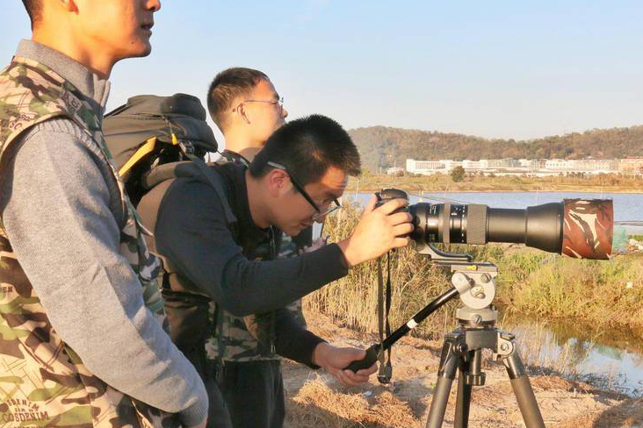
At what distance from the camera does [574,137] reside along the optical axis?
54.1 metres

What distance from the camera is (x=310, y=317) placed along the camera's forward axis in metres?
8.47

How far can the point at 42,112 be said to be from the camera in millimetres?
1273

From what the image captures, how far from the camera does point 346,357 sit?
239 cm

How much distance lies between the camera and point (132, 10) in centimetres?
148

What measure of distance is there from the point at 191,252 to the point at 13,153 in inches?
28.7

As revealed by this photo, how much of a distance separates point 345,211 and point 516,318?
12.7 feet

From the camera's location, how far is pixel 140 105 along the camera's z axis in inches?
96.2

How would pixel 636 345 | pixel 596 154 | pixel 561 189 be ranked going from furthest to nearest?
pixel 596 154, pixel 561 189, pixel 636 345

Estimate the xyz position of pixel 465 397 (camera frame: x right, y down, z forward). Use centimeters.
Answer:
(44, 56, 217)

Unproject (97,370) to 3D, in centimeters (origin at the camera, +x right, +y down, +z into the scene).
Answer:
(-40, 28, 129)

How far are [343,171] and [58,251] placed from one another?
3.90 ft

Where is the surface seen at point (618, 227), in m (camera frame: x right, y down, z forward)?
(6.38, 0.29, 15.26)

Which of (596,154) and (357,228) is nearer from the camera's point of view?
(357,228)

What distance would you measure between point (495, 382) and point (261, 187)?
15.5 ft

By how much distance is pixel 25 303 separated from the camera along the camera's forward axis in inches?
51.6

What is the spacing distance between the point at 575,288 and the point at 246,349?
33.3 ft

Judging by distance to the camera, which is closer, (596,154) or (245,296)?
(245,296)

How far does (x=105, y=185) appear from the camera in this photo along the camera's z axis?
133 centimetres

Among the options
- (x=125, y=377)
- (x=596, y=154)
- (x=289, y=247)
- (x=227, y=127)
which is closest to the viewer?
(x=125, y=377)

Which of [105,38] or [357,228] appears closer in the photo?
[105,38]

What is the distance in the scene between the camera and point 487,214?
2.07m

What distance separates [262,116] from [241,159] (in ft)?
2.14
